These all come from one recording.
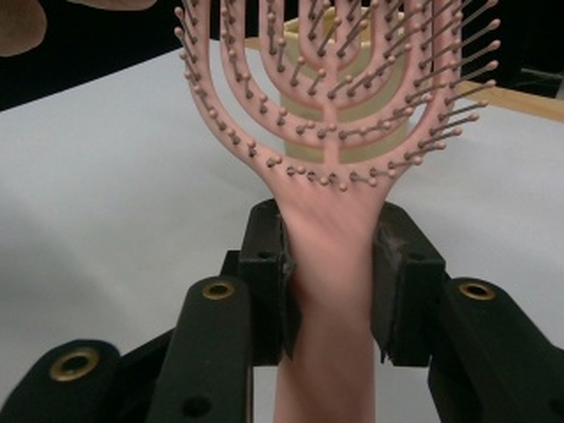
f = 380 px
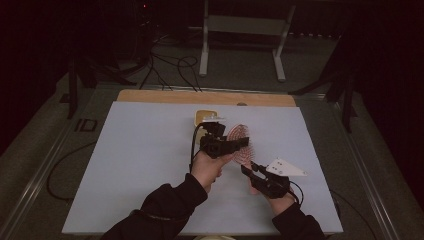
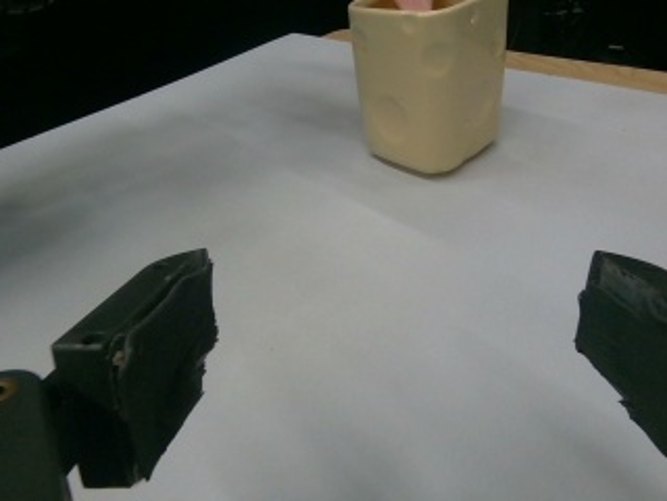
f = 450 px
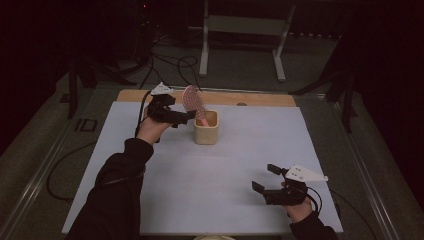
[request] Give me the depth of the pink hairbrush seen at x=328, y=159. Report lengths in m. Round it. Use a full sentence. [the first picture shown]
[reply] From the lens, the pink hairbrush seen at x=328, y=159 is about 0.08 metres away.
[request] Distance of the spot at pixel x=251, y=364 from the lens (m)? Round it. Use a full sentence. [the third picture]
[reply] The distance between the camera and the spot at pixel x=251, y=364 comes out to 0.22 metres.
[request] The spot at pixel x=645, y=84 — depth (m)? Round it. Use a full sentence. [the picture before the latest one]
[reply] The camera is separated from the spot at pixel x=645, y=84 by 0.41 metres.
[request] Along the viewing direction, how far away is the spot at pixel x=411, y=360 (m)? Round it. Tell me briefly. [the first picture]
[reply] The depth of the spot at pixel x=411, y=360 is 0.08 metres.
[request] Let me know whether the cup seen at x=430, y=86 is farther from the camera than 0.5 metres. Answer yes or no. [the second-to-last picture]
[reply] No.
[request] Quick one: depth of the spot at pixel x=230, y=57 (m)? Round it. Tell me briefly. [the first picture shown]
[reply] The spot at pixel x=230, y=57 sits 0.07 metres from the camera.
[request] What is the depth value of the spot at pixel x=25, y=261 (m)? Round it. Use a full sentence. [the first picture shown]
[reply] Along the camera's viewing axis, the spot at pixel x=25, y=261 is 0.26 metres out.
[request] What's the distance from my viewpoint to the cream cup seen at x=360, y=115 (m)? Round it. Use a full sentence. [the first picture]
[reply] Measured from the camera, the cream cup seen at x=360, y=115 is 0.08 metres away.
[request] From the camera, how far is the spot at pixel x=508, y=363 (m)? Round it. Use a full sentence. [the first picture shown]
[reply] Relative to the camera, the spot at pixel x=508, y=363 sits at a depth of 0.05 metres.
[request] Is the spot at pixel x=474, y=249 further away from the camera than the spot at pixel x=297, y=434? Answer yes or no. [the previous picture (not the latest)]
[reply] Yes.
